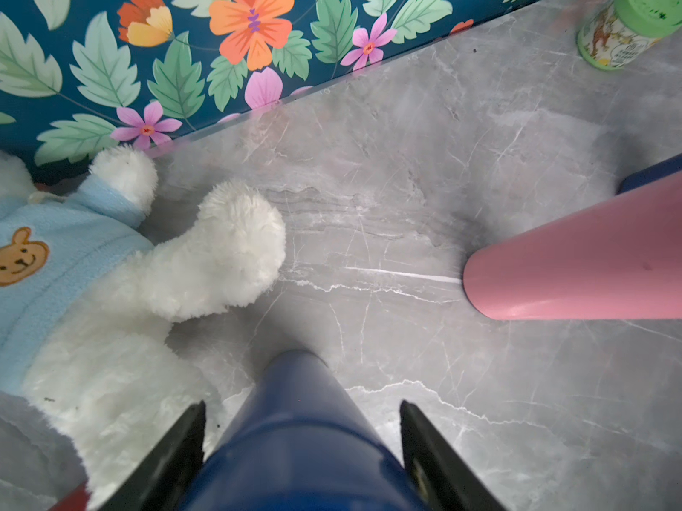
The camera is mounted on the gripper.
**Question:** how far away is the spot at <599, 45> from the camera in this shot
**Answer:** about 35.2 centimetres

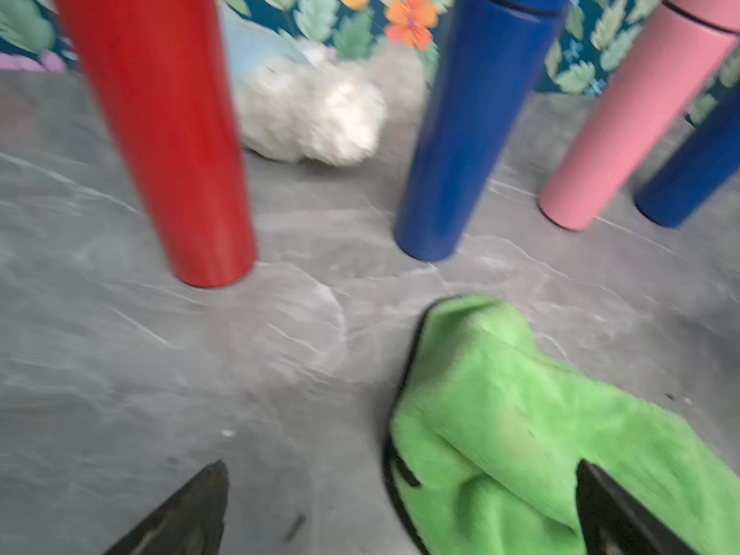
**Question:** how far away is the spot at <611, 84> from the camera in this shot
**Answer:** about 29.4 centimetres

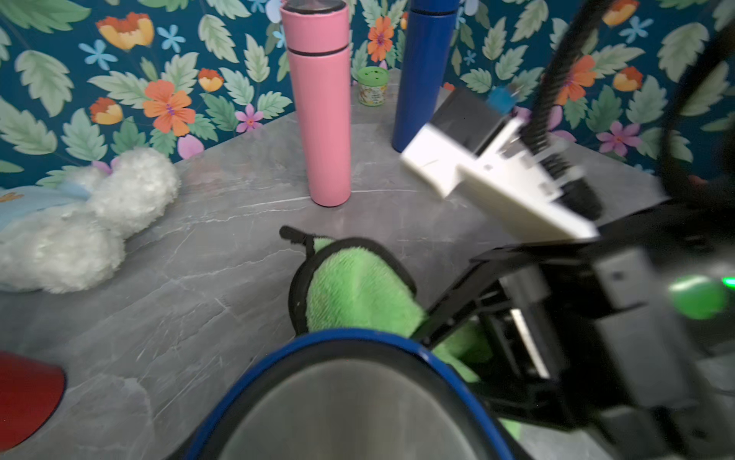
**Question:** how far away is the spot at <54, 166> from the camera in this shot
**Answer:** about 37.6 centimetres

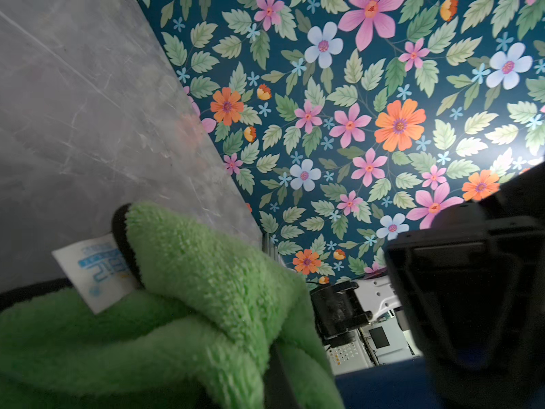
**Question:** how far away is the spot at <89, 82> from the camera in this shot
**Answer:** about 22.6 centimetres

